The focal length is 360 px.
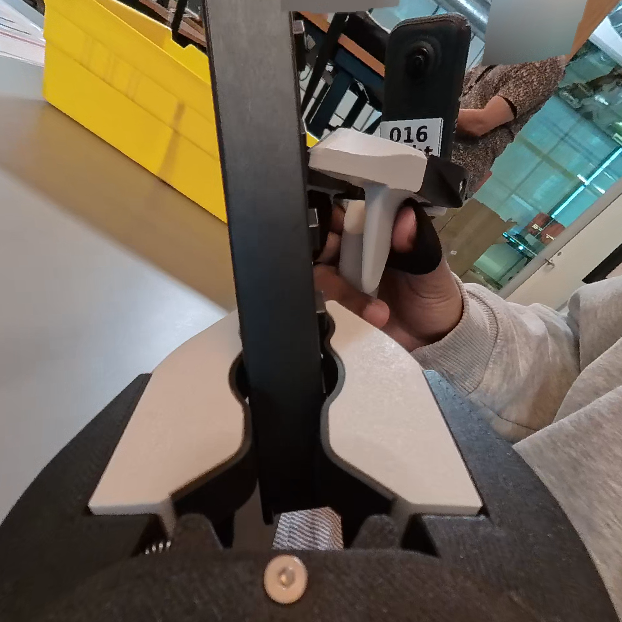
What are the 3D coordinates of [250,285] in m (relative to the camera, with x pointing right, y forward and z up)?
(-0.016, 0.090, 0.006)

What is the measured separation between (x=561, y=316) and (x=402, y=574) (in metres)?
0.344

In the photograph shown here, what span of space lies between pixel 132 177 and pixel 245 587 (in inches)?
14.75

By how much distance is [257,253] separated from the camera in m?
0.089

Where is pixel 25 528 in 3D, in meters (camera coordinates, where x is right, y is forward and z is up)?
(-0.047, 0.055, -0.036)

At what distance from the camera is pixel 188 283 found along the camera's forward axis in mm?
263

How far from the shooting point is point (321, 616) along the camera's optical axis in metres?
0.044

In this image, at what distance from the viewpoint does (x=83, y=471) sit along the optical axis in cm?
6.4

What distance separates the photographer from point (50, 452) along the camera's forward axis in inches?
5.03

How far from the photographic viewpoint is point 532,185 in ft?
17.021

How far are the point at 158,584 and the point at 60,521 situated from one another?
24mm

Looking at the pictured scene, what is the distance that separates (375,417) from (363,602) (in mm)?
38

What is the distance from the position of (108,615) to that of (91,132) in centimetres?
43.6

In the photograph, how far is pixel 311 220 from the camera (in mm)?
96

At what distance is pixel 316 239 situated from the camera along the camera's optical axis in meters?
0.103

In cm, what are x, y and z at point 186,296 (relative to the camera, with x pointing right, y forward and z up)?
(-8.8, 24.9, 0.9)

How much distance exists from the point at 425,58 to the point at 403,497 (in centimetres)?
23.9

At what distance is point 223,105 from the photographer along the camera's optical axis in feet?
0.279
